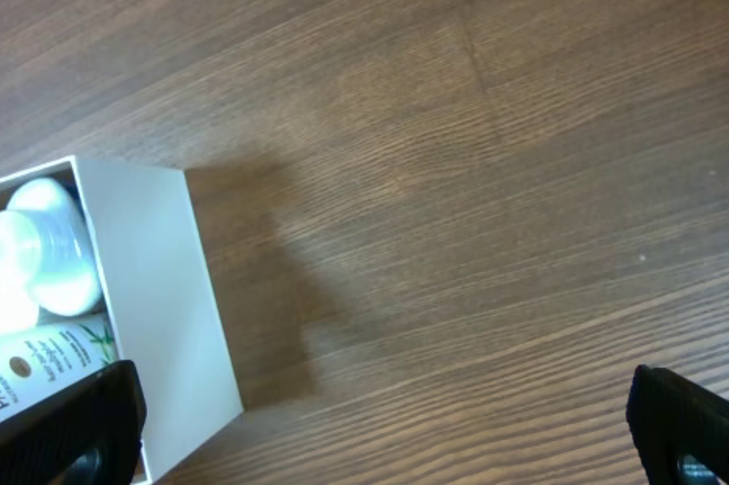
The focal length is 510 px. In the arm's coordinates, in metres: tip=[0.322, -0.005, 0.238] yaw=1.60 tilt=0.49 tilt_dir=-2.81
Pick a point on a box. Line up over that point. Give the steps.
Box: at (133, 196)
Going straight down, the gripper lands at: (458, 268)
Offset right in the image ≈ -0.199 m
Offset up in the image ≈ 0.046 m
Image right, in the arm's axes = (cos(yaw), sin(yaw)) = (cos(1.60), sin(1.60)) = (-0.029, 1.000)
Image up, in the arm's axes = (-sin(yaw), cos(yaw)) = (-1.000, -0.029)
Move = offset right · image right + offset up · image up = -0.199 · (-0.029, 1.000) + 0.046 · (-1.000, -0.029) = (-0.040, -0.200) m
New position = tip + move = (0.322, -0.005) + (-0.040, -0.200) = (0.282, -0.205) m
Distance to move = √((-0.040)² + (-0.200)²) = 0.204 m
Lined up before the move (within 0.02 m)? 0.204 ≥ 0.02, so no
